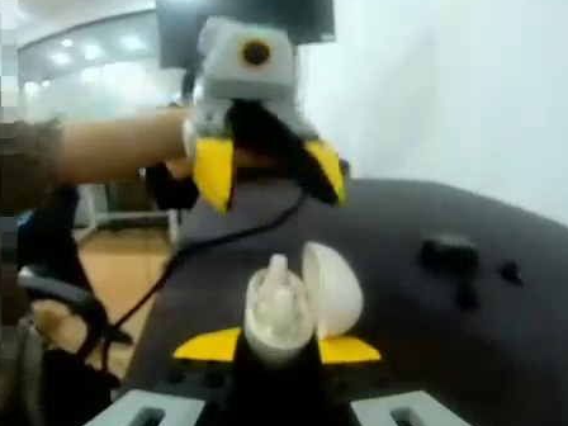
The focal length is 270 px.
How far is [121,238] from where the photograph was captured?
2190 millimetres

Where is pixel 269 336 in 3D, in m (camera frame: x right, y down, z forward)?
(-0.005, 0.046, 0.092)

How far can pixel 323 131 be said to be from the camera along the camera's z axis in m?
1.619

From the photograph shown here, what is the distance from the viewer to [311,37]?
22.82 inches

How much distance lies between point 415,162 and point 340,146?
0.616 m

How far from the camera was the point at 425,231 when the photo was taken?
30.6 centimetres

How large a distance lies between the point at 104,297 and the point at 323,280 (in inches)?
65.98

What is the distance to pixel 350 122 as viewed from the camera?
1290 mm

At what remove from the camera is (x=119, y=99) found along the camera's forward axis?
2.045 m

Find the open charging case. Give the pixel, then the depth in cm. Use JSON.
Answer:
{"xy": [284, 303], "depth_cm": 9.9}

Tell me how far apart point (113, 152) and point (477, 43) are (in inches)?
33.68

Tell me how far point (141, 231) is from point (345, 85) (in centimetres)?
224.3

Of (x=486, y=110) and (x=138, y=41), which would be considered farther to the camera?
(x=138, y=41)

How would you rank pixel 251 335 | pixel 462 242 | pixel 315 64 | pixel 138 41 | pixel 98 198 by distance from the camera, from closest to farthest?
pixel 251 335 < pixel 462 242 < pixel 315 64 < pixel 138 41 < pixel 98 198

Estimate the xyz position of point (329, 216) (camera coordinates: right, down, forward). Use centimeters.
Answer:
(6.2, 0.4, 36.9)

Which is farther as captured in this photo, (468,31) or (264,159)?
(468,31)

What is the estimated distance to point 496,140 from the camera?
511 mm

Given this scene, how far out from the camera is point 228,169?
0.129m
